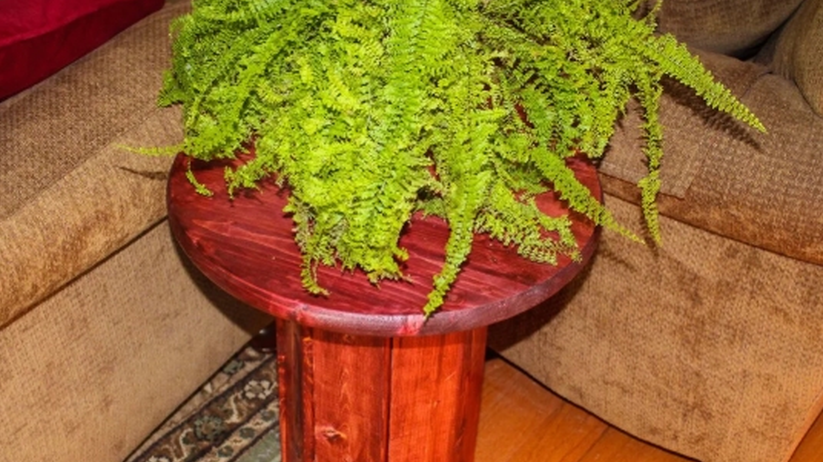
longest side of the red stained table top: 0.42 metres
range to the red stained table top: 1.67 metres
